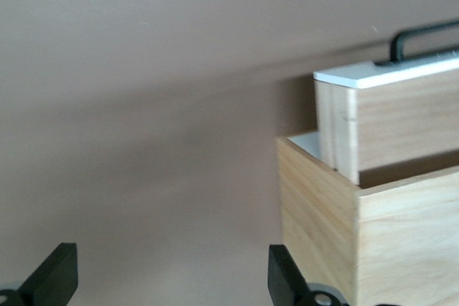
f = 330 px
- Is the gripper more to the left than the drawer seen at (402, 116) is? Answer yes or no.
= Yes
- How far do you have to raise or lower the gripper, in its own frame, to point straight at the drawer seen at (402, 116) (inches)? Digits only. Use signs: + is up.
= 2.2
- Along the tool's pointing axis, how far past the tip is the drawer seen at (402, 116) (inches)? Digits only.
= 9.0
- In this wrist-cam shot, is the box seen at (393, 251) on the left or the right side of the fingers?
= right
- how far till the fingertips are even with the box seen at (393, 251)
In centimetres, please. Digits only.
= 19.8
